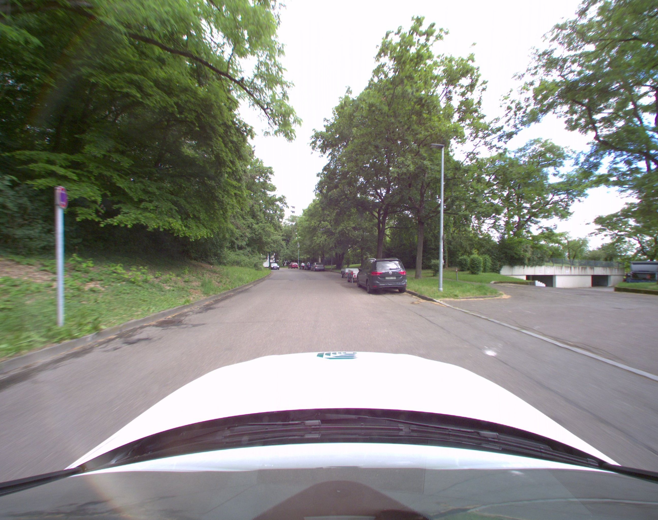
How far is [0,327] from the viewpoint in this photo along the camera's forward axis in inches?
150

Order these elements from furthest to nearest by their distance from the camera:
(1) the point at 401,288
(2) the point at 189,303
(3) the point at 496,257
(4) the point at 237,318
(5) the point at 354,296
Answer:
(3) the point at 496,257
(1) the point at 401,288
(5) the point at 354,296
(2) the point at 189,303
(4) the point at 237,318

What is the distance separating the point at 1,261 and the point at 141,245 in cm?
638

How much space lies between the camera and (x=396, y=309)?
7649 mm

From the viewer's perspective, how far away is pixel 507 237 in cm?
2704

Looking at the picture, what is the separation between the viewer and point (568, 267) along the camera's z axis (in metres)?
35.0

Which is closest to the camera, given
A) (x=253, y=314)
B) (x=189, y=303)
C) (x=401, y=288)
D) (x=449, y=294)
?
(x=253, y=314)

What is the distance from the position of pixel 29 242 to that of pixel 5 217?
84 cm

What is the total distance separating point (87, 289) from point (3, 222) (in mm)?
2719

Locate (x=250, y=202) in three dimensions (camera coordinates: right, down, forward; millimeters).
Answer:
(-4705, -3100, 13911)

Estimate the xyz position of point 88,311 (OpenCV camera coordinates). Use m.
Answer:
(-5.37, 1.15, 5.39)

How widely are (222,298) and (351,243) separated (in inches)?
1082

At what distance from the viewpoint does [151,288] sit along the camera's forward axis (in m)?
8.64

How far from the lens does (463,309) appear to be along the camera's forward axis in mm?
7149

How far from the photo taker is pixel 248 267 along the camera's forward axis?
1073 inches

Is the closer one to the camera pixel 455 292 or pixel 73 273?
pixel 73 273

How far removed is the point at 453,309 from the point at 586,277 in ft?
152

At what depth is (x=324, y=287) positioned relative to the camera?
13.9 metres

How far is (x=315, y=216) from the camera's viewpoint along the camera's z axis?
40239 millimetres

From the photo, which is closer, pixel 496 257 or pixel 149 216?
pixel 149 216

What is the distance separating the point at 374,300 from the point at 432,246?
26750mm

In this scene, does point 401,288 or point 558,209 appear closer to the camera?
point 401,288

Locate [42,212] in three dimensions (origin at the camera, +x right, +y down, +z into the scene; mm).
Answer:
(-8792, -1372, 7438)
